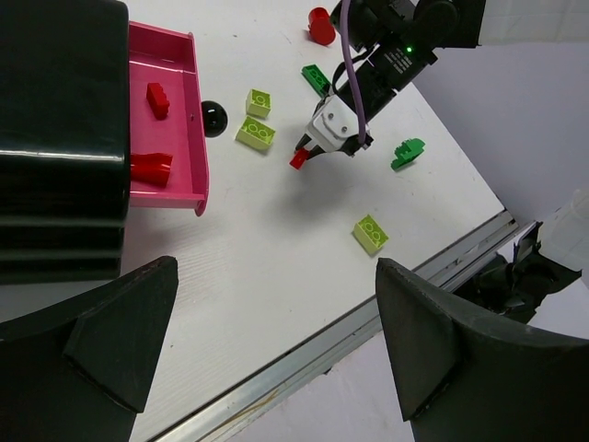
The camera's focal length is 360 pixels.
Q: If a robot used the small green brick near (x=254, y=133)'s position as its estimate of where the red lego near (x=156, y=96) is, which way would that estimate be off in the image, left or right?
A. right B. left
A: A
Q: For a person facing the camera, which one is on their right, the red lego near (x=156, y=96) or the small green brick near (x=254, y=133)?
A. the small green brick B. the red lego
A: B
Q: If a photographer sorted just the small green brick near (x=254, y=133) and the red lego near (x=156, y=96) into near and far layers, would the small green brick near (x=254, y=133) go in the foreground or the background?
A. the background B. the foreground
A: A
